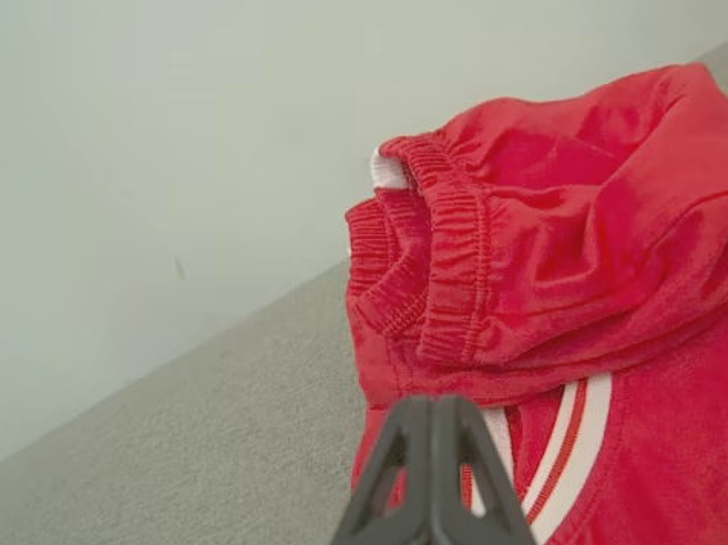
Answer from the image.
what depth is pixel (537, 23) at
596 millimetres

Judging by depth only, is pixel (675, 126) nearer to the viewer than pixel (163, 43)? Return a boolean.
true

How far is pixel (8, 306) from me, looking through this camera?
685 millimetres

Pixel (462, 313) is how far from the camera?
231 millimetres

